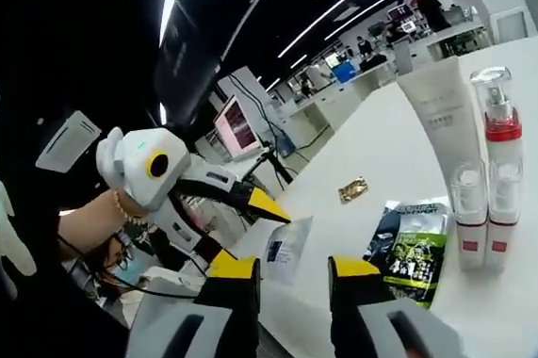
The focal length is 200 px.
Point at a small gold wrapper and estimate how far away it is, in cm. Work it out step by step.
Location: (357, 187)
Edges: (340, 197), (366, 182)
Size in pixels = √((366 - 340)² + (197 - 182)²) = 30 px
Actual size ≈ 6.5 cm
Distance = focal length · actual size / size in pixels = 200 · 6.5 / 30 = 43.3 cm
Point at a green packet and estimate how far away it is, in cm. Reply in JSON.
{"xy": [405, 250], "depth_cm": 20.7}
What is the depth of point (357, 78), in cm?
244.2
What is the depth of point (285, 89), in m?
5.571
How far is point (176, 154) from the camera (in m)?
0.171
